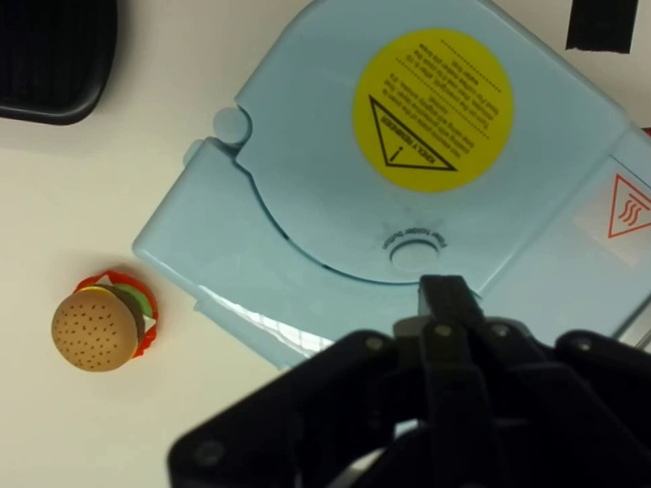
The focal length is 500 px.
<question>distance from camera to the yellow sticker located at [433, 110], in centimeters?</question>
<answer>20.5 centimeters.</answer>
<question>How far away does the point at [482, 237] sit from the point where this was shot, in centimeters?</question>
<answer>21.3 centimeters.</answer>
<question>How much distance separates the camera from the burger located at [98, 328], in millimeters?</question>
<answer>399 millimeters.</answer>
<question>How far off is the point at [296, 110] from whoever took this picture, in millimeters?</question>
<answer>209 millimeters.</answer>
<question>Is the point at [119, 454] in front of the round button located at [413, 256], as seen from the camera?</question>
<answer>Nope.</answer>
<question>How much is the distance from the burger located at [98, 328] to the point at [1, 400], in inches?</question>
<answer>6.8 inches.</answer>
